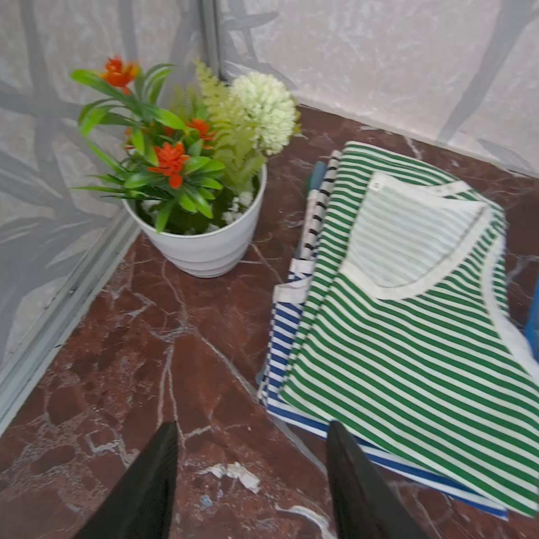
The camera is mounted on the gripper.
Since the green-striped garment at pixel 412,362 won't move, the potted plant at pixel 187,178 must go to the right in the image to meet it.
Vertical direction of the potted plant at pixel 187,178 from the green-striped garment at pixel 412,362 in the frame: up
